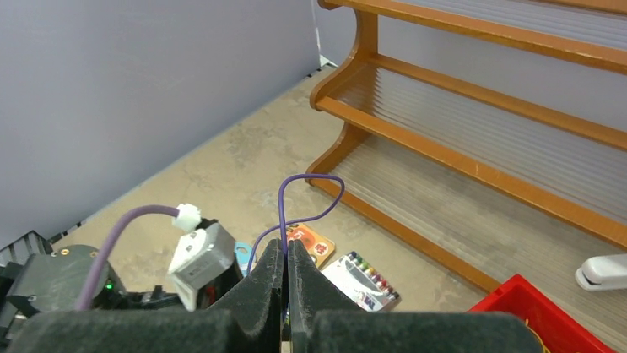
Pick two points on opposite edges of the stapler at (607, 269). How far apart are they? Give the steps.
Actual span ~ 4.3 cm
Edge pixels: (606, 255), (609, 290)
Span in pixels = sqrt((609 - 606)**2 + (290 - 255)**2) = 35 px
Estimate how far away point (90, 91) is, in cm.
62.7
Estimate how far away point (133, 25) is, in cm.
61.1
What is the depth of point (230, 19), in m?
0.71
